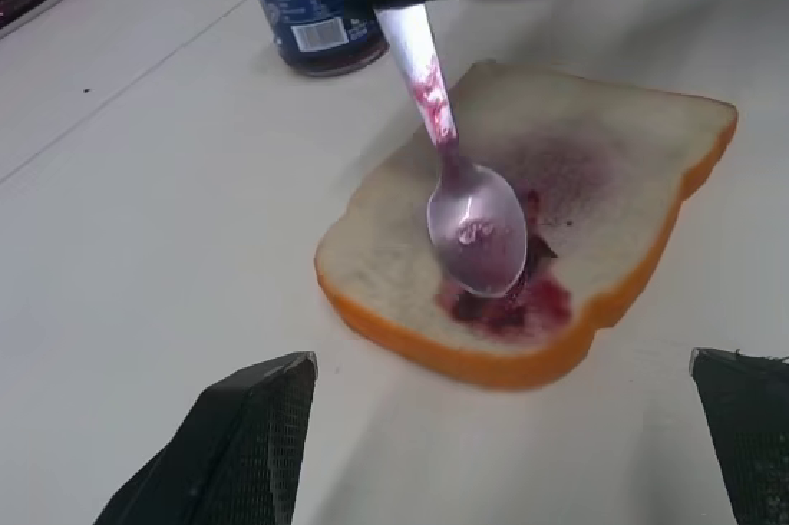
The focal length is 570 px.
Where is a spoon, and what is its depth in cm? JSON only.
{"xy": [476, 220], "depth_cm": 16.7}
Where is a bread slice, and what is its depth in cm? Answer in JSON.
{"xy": [600, 159], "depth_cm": 19.1}
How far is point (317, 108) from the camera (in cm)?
26.4
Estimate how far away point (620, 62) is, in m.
0.24
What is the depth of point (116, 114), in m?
0.30
